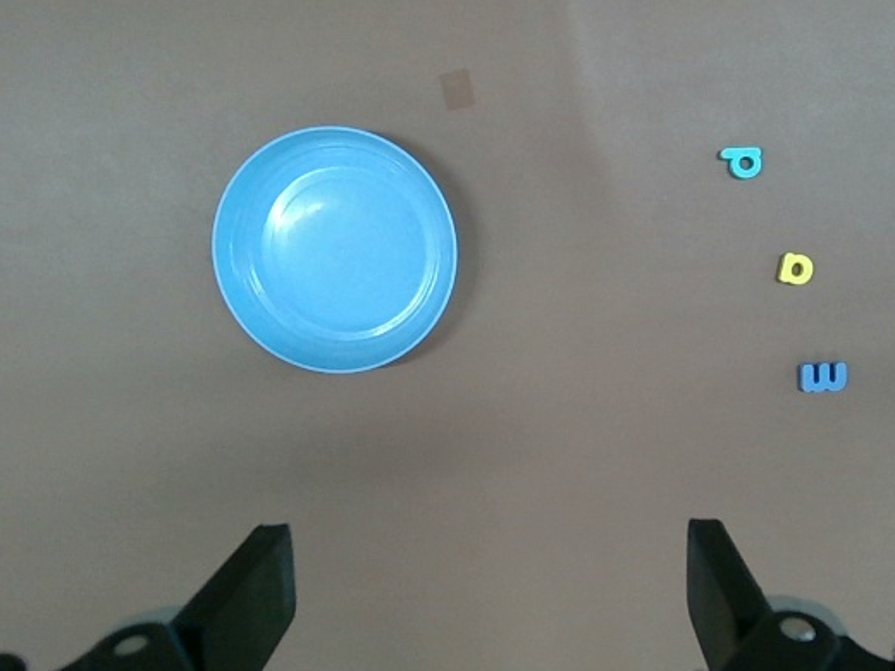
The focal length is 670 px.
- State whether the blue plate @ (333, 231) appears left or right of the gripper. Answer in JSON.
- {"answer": "left"}
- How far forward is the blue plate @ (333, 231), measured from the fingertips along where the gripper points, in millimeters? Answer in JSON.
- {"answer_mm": 392}
